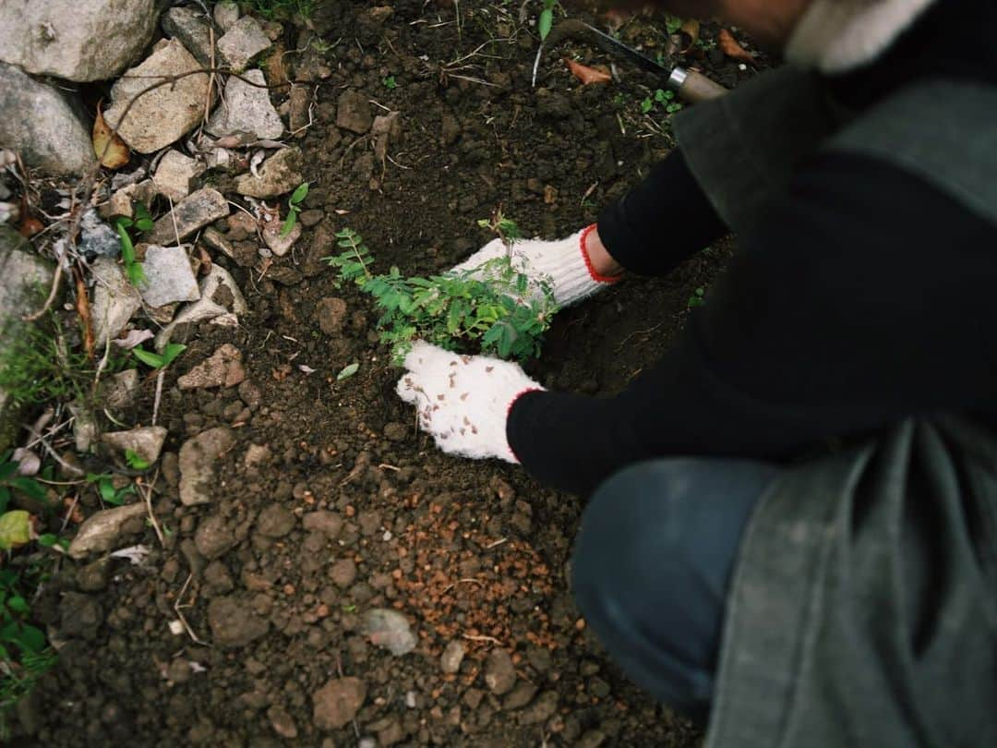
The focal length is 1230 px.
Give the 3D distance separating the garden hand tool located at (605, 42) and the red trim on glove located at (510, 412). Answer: 47.1 cm or so.
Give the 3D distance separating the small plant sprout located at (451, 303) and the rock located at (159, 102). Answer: 39.6 cm or so.
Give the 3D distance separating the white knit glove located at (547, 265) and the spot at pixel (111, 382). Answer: 46.0 cm or so.
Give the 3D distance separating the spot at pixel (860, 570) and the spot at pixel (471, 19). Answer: 79.5 cm or so.
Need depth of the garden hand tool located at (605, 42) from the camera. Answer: Somewhere near 139.7 cm.
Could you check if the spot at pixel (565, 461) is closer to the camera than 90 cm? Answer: no
